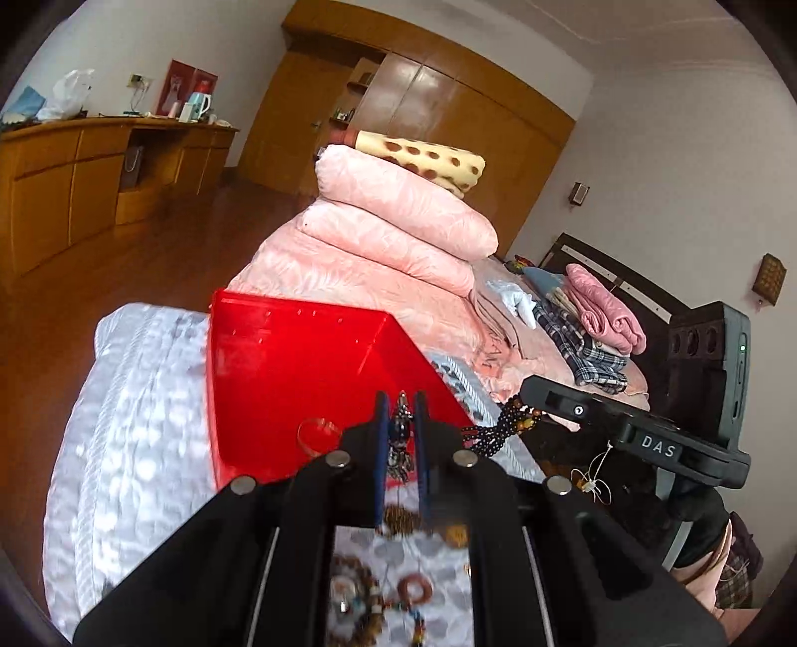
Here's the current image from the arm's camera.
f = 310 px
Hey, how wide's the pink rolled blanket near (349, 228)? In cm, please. 13.0
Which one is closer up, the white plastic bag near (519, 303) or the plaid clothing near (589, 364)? plaid clothing
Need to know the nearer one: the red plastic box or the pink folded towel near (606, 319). red plastic box
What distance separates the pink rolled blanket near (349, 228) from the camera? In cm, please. 90.4
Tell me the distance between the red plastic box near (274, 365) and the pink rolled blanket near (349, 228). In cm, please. 66.2
